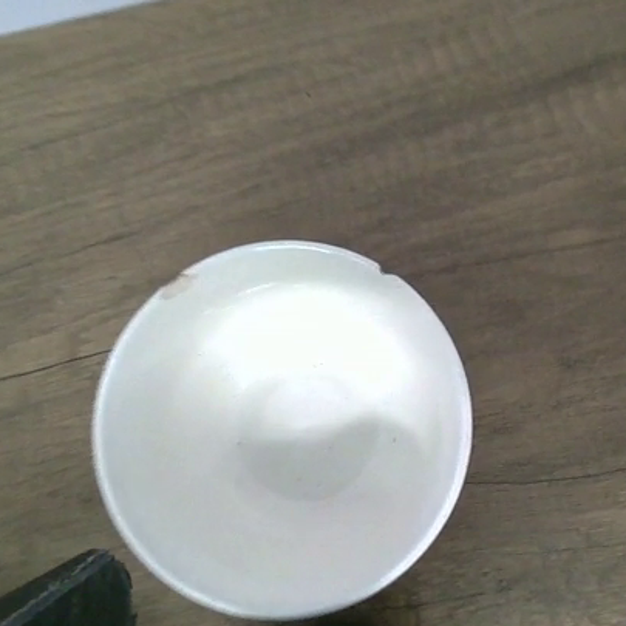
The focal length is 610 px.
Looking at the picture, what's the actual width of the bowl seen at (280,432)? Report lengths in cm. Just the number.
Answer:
11.7
